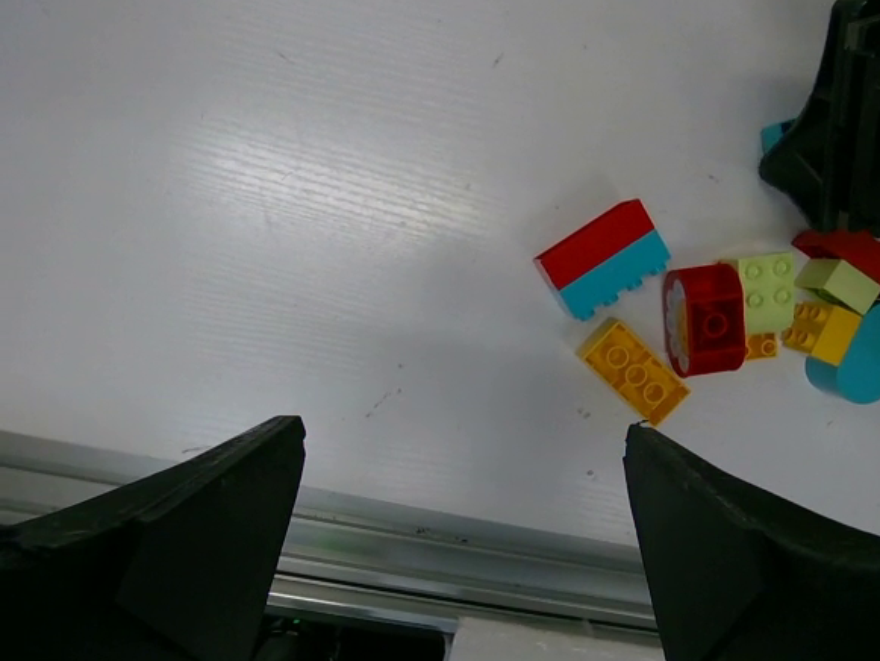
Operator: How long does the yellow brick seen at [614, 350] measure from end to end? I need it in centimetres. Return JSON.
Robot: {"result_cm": 6.7}
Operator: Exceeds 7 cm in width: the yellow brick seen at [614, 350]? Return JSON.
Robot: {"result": false}
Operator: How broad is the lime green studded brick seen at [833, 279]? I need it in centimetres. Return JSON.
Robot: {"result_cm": 2.3}
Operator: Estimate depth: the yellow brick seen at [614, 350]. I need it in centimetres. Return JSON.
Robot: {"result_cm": 35.2}
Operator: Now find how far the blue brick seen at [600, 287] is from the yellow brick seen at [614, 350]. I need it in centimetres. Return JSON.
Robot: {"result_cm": 4.3}
